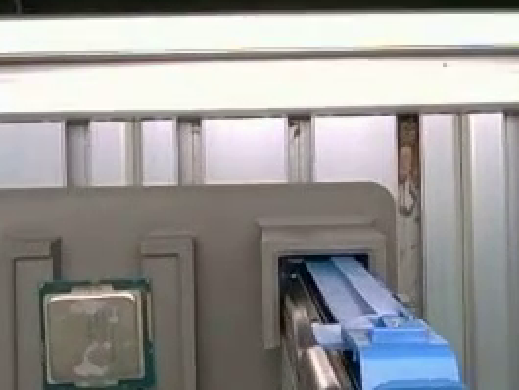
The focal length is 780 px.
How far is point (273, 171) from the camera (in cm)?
28.2
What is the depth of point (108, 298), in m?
0.257
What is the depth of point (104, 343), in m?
0.257
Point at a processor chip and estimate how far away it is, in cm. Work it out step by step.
Position in the image: (94, 332)
Endpoints: (44, 339), (148, 334)
Size in pixels = √((148 − 44)² + (339 − 334)²) = 104 px
Real size ≈ 3.4 cm
Depth = focal length × real size ÷ size in pixels = 780 × 3.4 ÷ 104 = 25.5 cm
